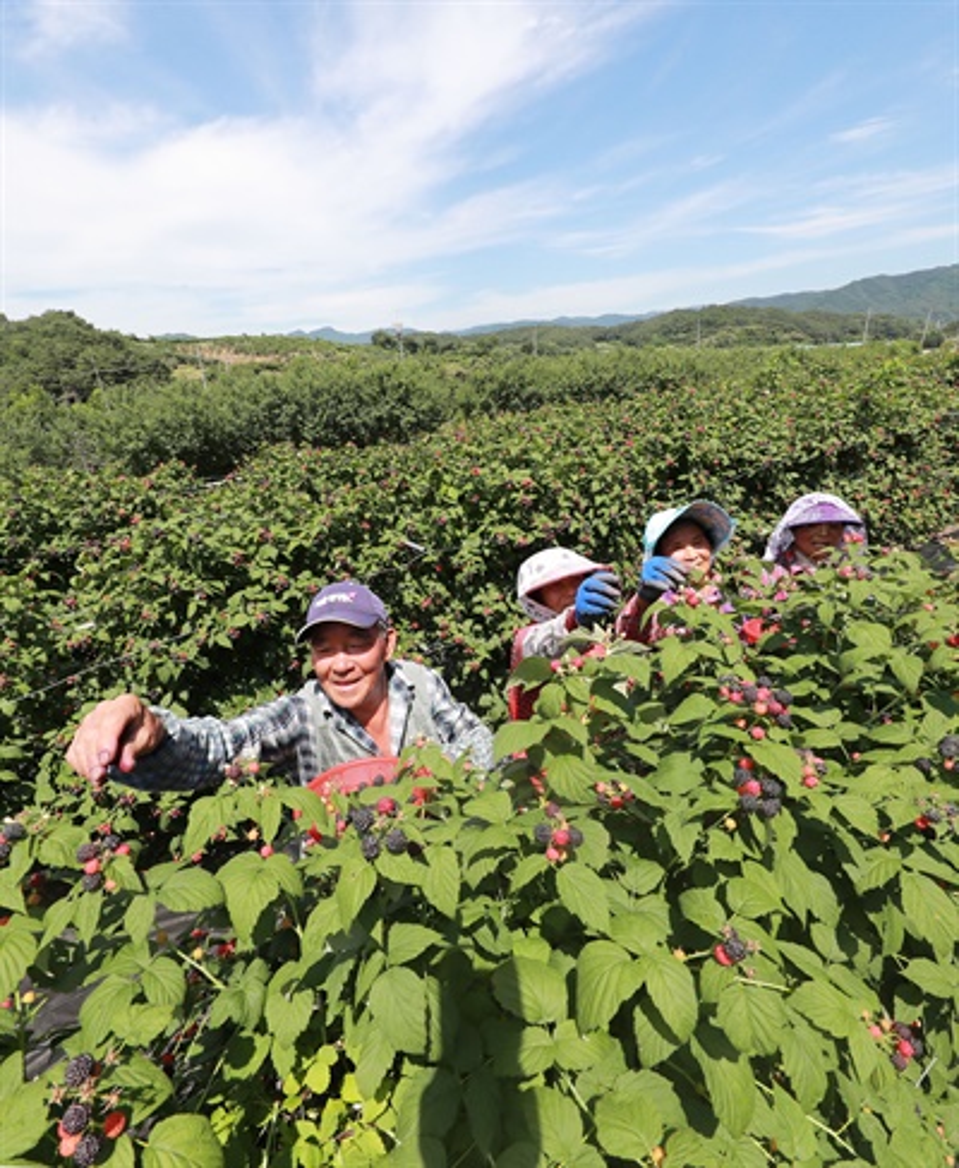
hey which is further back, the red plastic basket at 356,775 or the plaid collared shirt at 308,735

the plaid collared shirt

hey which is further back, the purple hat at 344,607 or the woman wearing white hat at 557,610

the woman wearing white hat

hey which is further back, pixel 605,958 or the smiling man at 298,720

the smiling man at 298,720

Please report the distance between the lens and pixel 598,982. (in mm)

968 mm

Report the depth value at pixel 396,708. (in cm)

186.6 cm

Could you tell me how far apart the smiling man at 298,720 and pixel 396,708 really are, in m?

0.244 m

